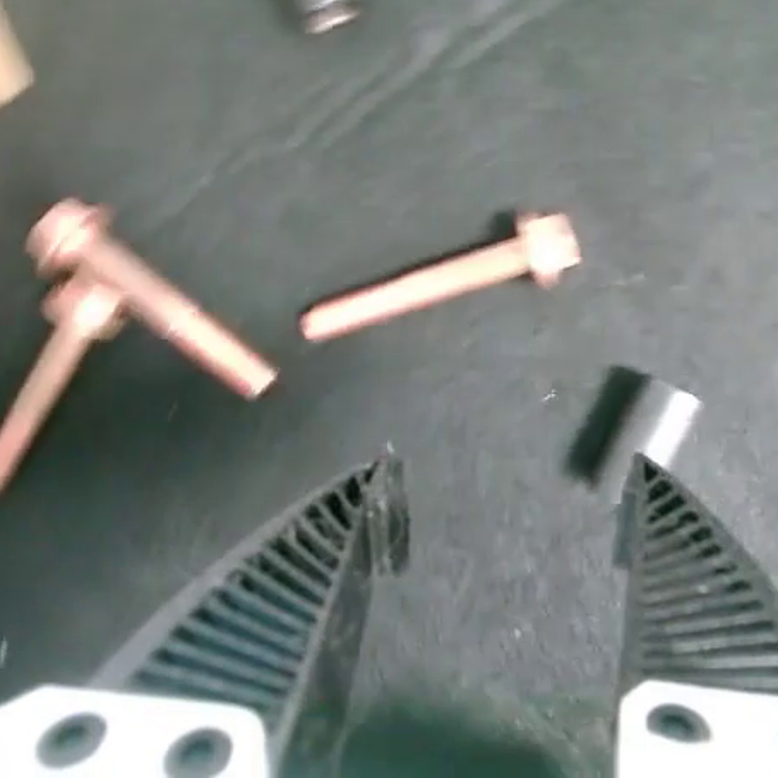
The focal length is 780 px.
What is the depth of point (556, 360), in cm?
21.6
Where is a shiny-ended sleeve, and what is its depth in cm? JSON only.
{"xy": [628, 422], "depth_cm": 20.6}
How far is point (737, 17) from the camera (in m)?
0.203
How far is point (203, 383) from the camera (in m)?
0.230
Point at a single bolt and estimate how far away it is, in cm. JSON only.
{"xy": [442, 281], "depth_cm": 20.9}
